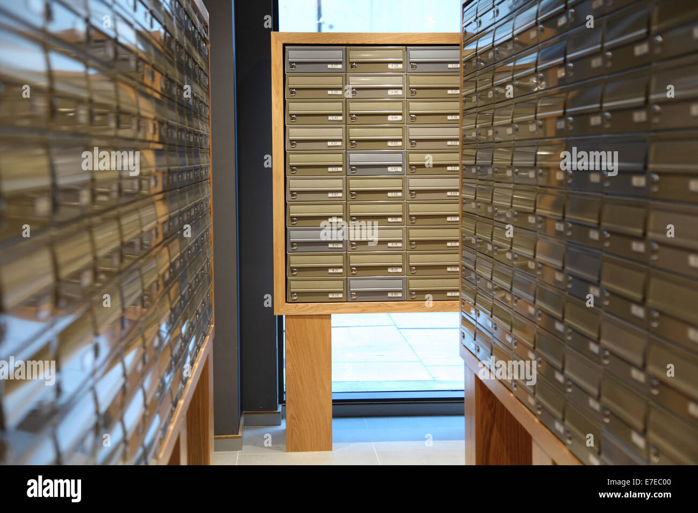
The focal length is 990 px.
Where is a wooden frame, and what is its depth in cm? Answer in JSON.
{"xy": [280, 168], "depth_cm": 422.8}
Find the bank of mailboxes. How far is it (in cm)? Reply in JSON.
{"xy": [372, 174], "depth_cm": 426.2}
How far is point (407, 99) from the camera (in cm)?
424.6
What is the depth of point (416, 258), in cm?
430.4
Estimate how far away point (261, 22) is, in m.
4.475
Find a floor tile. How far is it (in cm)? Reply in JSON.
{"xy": [318, 457], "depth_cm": 424.3}
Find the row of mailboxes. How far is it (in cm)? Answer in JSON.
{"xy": [372, 213], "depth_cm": 427.0}
